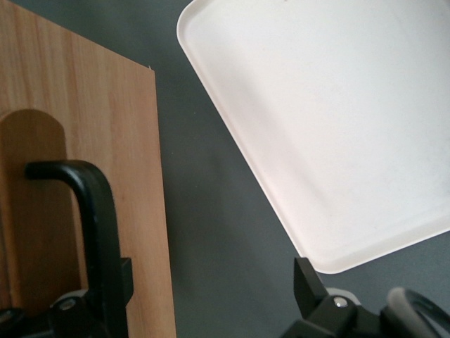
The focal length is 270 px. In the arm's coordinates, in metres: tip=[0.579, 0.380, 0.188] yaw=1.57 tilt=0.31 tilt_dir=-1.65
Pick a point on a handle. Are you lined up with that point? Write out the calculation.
Handle: pixel (95, 211)
Spot straight below the gripper: (270, 194)
Offset right in the picture: about -0.020 m
Offset up in the picture: about 0.044 m (measured parallel to the ground, though from here the point appears below the landing spot)
Picture right, in the arm's axes = (cos(yaw), sin(yaw)) = (cos(1.57), sin(1.57)) = (0.001, 1.000)
Picture up, in the arm's axes = (-sin(yaw), cos(yaw)) = (-1.000, 0.001)
Move = offset right * picture right + offset up * picture up = -0.020 * (0.001, 1.000) + 0.044 * (-1.000, 0.001) = (-0.044, -0.020) m
Goal = tip + move = (0.579, 0.380) + (-0.044, -0.020) = (0.535, 0.360) m
Distance to move = sqrt((-0.044)^2 + (-0.020)^2) = 0.048 m
Lined up (within 0.02 m)? 0.048 >= 0.02, so no
